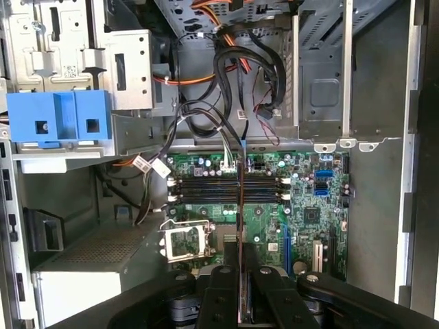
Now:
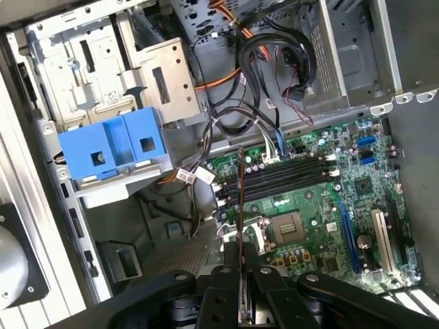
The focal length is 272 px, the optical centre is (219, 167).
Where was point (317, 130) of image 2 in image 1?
[281, 152]
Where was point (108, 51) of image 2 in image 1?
[77, 24]
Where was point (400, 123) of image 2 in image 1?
[359, 164]
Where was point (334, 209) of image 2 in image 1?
[278, 231]
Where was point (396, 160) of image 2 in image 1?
[346, 199]
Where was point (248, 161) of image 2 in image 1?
[208, 165]
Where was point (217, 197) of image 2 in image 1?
[170, 192]
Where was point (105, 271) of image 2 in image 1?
[26, 238]
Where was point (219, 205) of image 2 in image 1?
[169, 200]
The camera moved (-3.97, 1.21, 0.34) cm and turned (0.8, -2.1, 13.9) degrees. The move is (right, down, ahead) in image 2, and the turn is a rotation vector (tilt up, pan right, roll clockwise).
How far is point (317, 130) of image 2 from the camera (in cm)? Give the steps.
Match in image 1: (281, 152)
Lens distortion: small
Without the rotation = (281, 152) rotated by (-0.8, 2.1, -13.9) degrees = (286, 140)
Parallax in x = 286 - 317 = -31 px
Pixels from centre = 286 - 219 = 67 px
Depth = (focal length × move right - pixels from centre × move ahead) / parallax = (272 × (-3.97) - 67 × 0.34) / (-31) = (-1079.84 - 22.78) / (-31) = -1102.62 / (-31) = 35.6 cm
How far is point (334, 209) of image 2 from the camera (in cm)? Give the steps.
Match in image 1: (278, 231)
Lens distortion: small
Without the rotation = (278, 231) rotated by (-0.8, 2.1, -13.9) degrees = (303, 218)
Parallax in x = 303 - 334 = -31 px
Pixels from centre = 303 - 219 = 84 px
Depth = (focal length × move right - pixels from centre × move ahead) / parallax = (272 × (-3.97) - 84 × 0.34) / (-31) = (-1079.84 - 28.56) / (-31) = -1108.4 / (-31) = 35.8 cm
